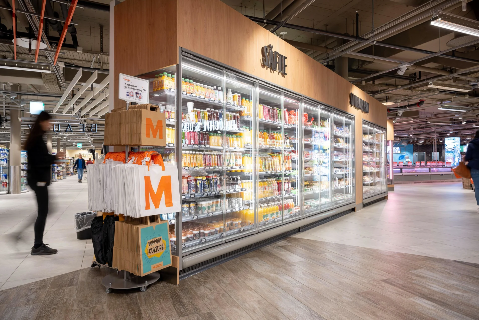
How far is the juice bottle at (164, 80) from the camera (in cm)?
335.9
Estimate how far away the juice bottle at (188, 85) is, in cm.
357.0
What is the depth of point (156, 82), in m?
3.477
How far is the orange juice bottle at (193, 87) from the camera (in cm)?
364.5
